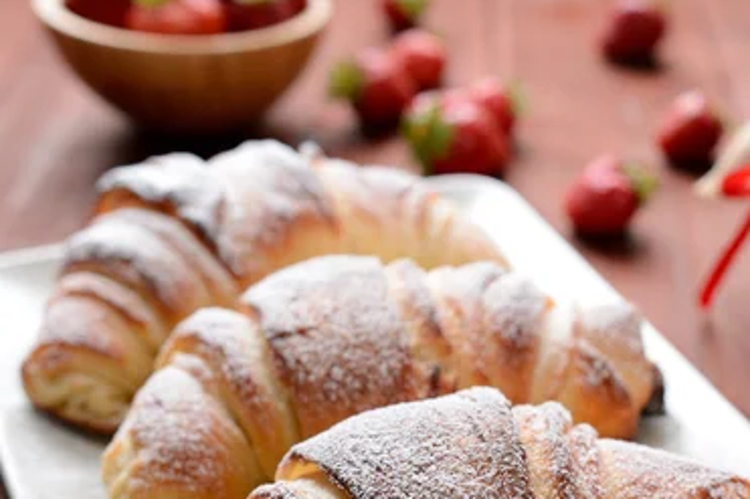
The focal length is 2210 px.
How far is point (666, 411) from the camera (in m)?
0.566
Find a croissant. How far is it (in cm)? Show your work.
Location: (344, 374)
Opposite edges: (106, 455), (627, 306)
Size in the image = sqrt((627 - 106)**2 + (455 - 306)**2) = 542 px
Physical size ~ 12.9 cm
Distance = focal length * physical size / size in the image = 2210 * 12.9 / 542 = 52.6 cm
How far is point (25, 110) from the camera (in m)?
0.734
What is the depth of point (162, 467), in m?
0.505
